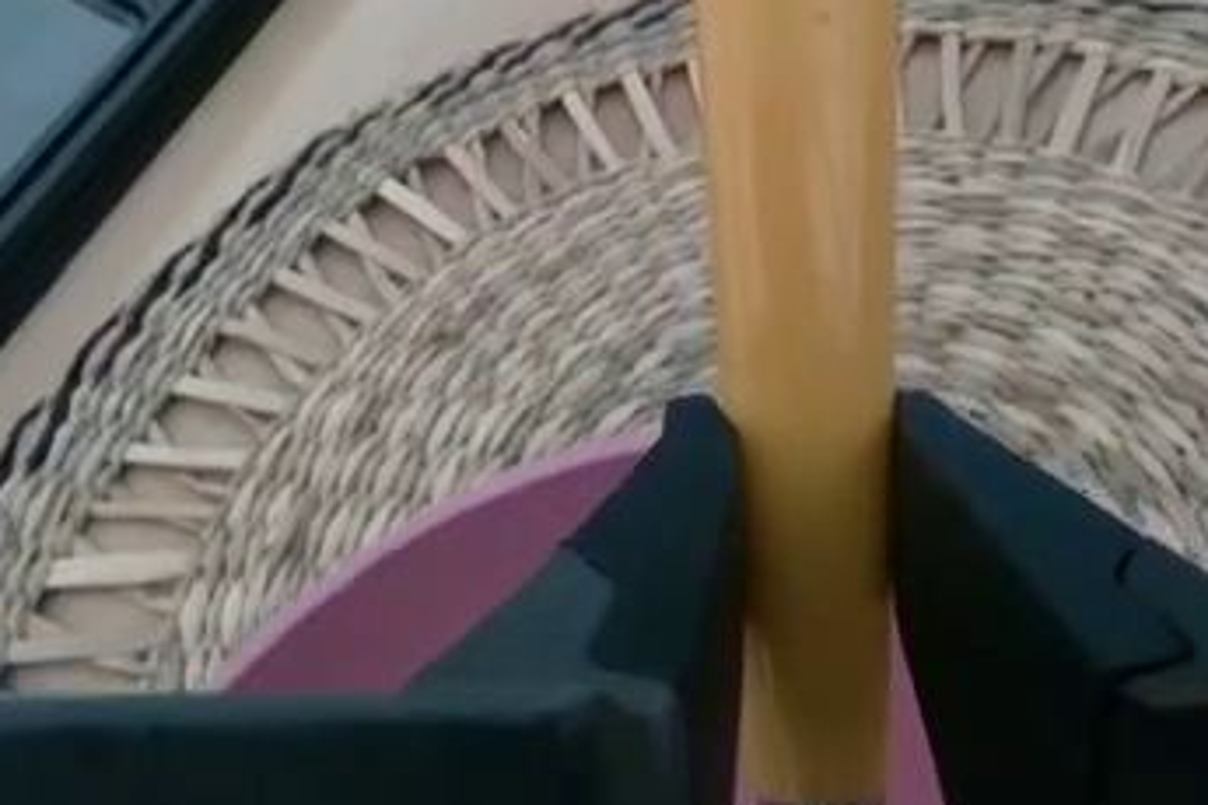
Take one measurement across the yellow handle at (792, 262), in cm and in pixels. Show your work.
Real size: about 1.5 cm
Edges: (716, 262), (891, 262)
Apparent size = 891 - 716 = 175 px
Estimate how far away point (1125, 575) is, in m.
0.069
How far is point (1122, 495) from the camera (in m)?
0.202
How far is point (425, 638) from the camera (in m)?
0.144
